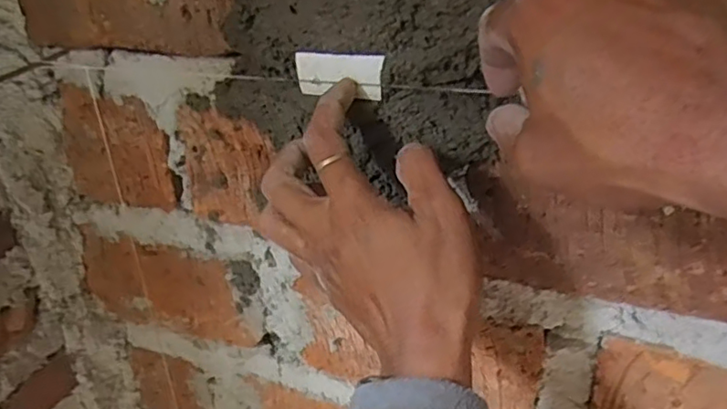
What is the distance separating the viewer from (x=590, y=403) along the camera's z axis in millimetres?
407

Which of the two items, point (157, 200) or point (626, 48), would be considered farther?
point (157, 200)

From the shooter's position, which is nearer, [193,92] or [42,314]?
[193,92]

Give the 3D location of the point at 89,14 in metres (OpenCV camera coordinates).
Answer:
(-0.201, -0.140, 0.437)

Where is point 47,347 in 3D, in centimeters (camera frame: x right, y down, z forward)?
(-30.3, 13.7, 57.2)

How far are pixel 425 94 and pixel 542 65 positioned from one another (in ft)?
0.453

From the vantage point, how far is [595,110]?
192 millimetres

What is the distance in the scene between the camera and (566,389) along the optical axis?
41.7cm

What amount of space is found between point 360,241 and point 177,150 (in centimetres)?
23.8

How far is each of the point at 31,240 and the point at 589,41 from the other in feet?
1.667

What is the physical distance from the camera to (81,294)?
584mm

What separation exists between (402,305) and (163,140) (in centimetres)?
28.2

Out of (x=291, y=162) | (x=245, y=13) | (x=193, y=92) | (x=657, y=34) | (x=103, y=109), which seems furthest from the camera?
(x=103, y=109)

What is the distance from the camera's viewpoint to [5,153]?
1.647 feet

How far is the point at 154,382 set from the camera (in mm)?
639

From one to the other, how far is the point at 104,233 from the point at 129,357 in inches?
6.51

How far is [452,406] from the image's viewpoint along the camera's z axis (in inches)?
10.06

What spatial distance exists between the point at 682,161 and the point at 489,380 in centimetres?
29.8

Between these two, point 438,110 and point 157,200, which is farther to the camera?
point 157,200

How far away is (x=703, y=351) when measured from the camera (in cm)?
35.4

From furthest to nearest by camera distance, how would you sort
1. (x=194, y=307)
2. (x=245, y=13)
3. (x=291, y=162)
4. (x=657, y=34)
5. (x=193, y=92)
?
1. (x=194, y=307)
2. (x=193, y=92)
3. (x=245, y=13)
4. (x=291, y=162)
5. (x=657, y=34)

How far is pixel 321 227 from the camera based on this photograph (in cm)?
31.2

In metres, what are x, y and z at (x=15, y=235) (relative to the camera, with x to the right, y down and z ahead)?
(-0.307, 0.027, 0.527)
